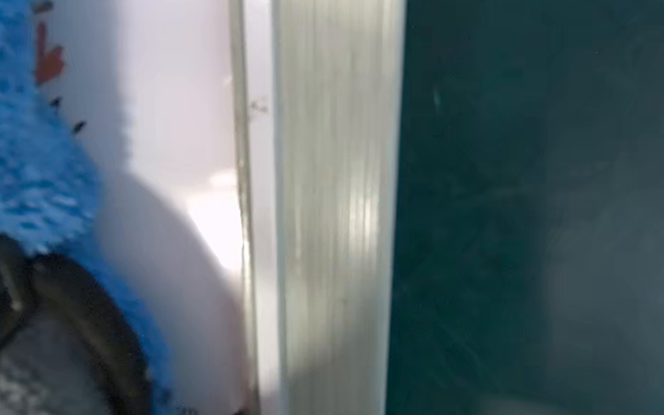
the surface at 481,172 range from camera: 3.5 inches
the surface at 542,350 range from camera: 3.9 inches
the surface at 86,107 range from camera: 3.3 inches
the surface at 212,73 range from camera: 3.1 inches
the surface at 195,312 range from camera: 3.8 inches
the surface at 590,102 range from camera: 3.3 inches
